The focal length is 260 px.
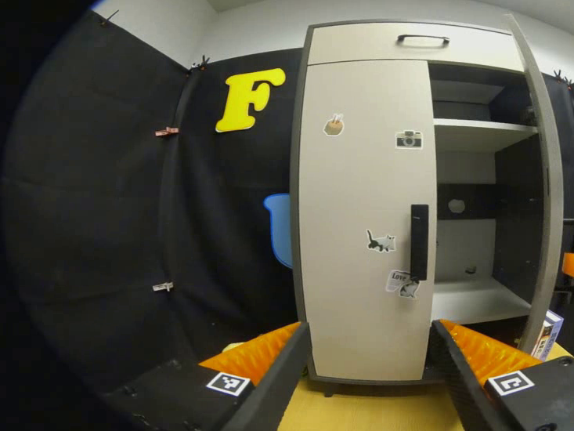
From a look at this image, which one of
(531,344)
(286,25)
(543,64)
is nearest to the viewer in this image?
(531,344)

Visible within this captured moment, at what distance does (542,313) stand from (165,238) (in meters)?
1.227

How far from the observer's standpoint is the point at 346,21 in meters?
0.422

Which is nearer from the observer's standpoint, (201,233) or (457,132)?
(457,132)

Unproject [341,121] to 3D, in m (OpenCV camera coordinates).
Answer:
(0.092, -0.200, 0.429)

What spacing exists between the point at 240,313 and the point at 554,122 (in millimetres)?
1219

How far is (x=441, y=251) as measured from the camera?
63.5cm

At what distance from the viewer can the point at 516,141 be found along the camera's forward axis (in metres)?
0.380

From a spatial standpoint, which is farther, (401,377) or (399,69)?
(401,377)

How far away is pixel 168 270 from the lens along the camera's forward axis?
986 mm

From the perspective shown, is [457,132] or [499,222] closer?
[457,132]

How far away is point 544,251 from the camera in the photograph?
0.859ft

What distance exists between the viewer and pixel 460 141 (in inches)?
18.60

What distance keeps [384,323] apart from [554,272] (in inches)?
14.08

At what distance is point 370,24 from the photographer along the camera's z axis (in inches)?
15.68

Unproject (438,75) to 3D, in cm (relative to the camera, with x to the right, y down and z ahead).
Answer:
(31.1, -36.6, 40.5)

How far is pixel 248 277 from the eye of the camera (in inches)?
37.39

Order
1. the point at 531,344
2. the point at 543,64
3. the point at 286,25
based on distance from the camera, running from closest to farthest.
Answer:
the point at 531,344, the point at 543,64, the point at 286,25

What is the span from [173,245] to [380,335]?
87.1cm

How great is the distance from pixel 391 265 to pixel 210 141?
34.68 inches

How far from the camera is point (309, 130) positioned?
1.483 ft

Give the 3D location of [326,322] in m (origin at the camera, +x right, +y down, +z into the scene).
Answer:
(0.066, 0.251, 0.473)

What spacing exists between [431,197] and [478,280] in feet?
1.472
